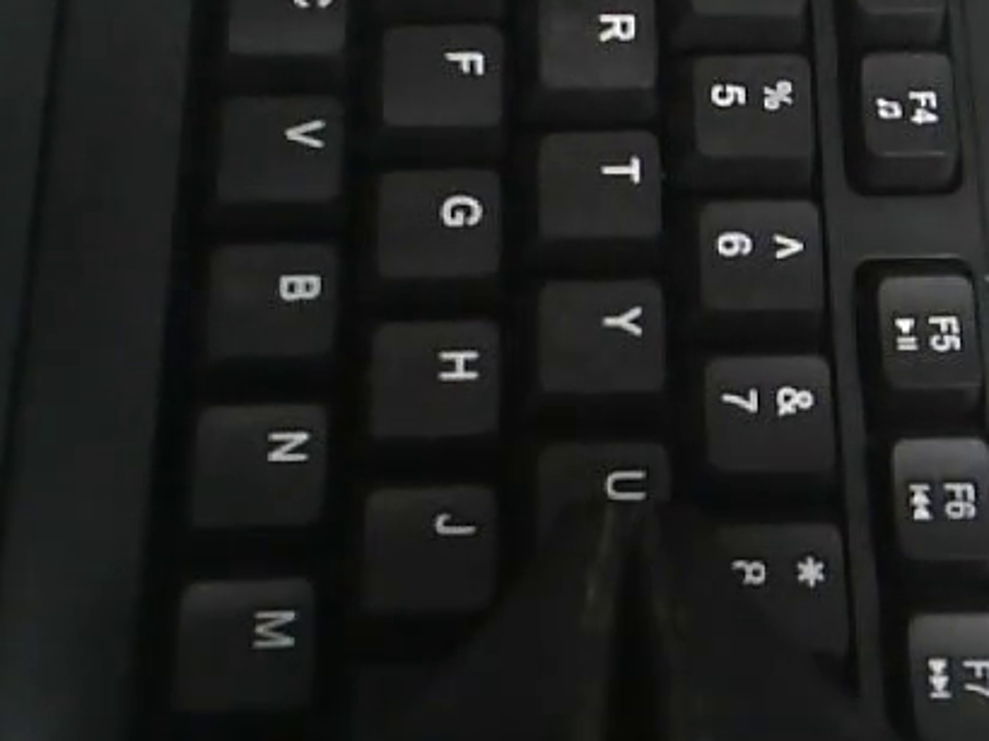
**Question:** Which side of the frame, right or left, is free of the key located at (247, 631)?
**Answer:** Right.

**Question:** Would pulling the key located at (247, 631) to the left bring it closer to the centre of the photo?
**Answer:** No.

